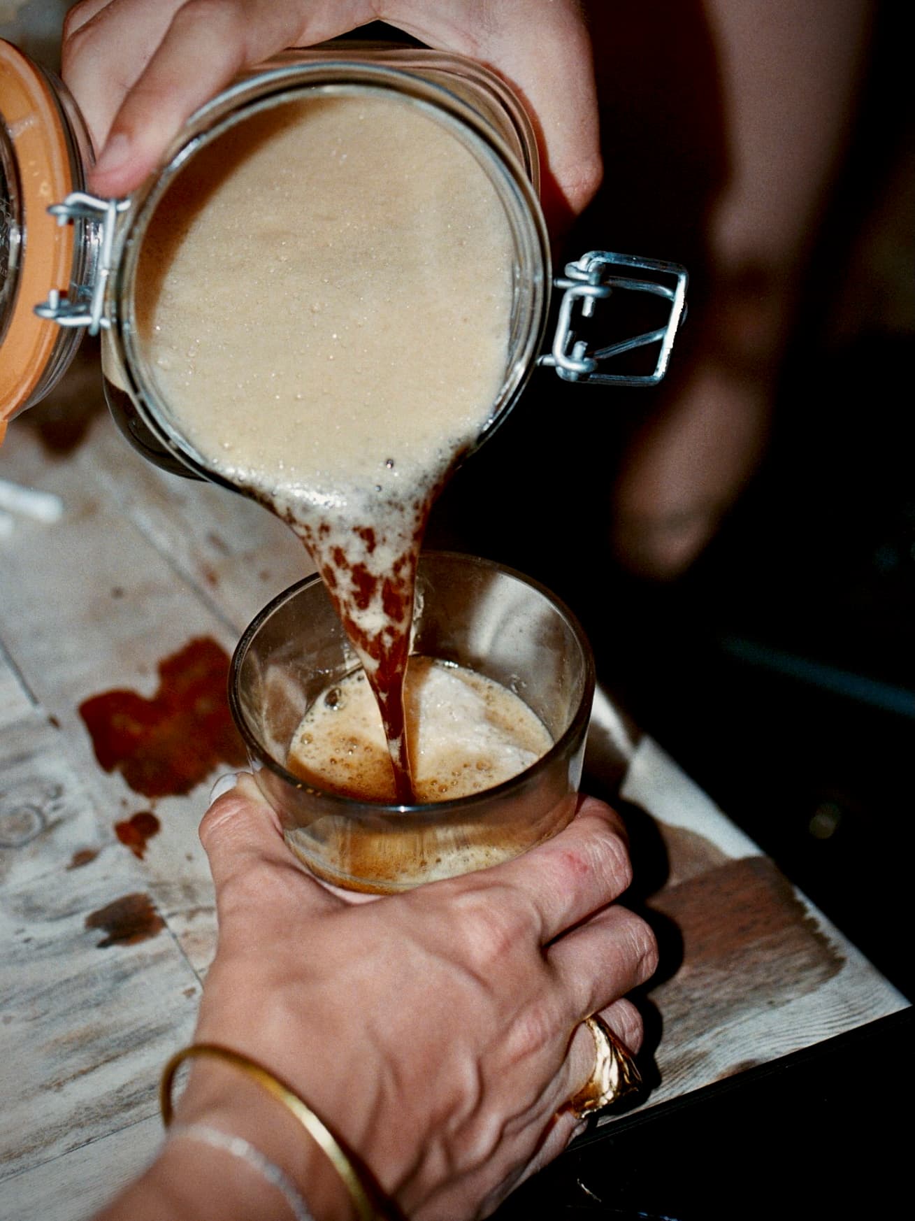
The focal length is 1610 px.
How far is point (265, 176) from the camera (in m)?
0.353
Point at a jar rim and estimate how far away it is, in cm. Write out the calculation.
Position in the image: (292, 93)
Opposite edges: (116, 283), (515, 159)
Apparent size = sqrt((515 - 116)^2 + (283 - 159)^2) = 418 px
Actual size: about 8.5 cm
Distance from the camera = focal length * actual size / apparent size = 1610 * 8.5 / 418 = 32.7 cm
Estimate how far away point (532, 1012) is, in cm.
35.0
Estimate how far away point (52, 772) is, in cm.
47.7
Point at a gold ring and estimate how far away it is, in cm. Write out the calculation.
Position in the image: (605, 1072)
Opposite edges: (593, 1114), (613, 1032)
Apparent size = sqrt((613 - 593)^2 + (1114 - 1032)^2) = 84 px
Actual size: about 1.9 cm
Distance from the camera = focal length * actual size / apparent size = 1610 * 1.9 / 84 = 36.4 cm
